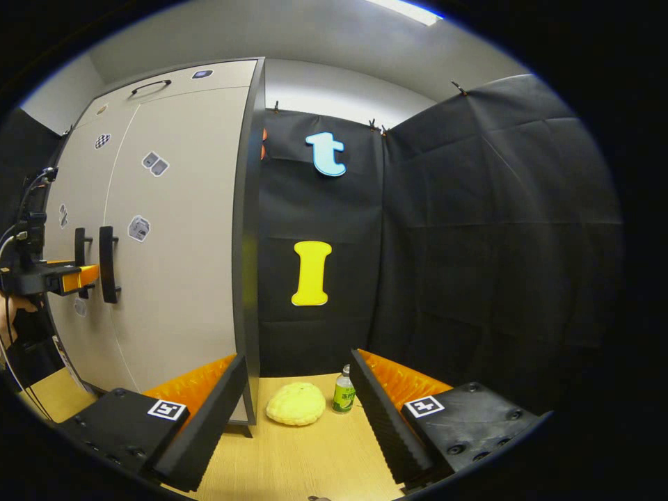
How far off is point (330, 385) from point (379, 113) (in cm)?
160.1

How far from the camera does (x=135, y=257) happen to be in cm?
25.6

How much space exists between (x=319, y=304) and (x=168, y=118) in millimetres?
939

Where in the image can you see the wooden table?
(292, 459)

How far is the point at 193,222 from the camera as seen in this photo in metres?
0.287

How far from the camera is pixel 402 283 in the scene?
948mm

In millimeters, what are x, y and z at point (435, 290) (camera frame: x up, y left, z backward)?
(-169, -404, -791)

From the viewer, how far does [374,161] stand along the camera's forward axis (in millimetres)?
1062

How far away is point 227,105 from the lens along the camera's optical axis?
0.951 ft

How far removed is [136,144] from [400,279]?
1.043 m

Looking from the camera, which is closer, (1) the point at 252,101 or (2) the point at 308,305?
(1) the point at 252,101

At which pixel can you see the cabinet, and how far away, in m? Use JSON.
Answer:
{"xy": [174, 229], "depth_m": 0.278}

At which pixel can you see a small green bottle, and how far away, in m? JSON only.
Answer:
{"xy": [344, 393], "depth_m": 0.512}

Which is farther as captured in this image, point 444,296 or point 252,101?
point 444,296

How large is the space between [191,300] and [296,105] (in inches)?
46.32

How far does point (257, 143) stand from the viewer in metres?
0.411

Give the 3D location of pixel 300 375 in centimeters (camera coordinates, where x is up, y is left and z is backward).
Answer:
(-71.0, 14.0, -94.6)

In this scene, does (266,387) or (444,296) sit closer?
(266,387)

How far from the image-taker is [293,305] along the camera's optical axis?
0.928m

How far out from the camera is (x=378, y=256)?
1.061 meters
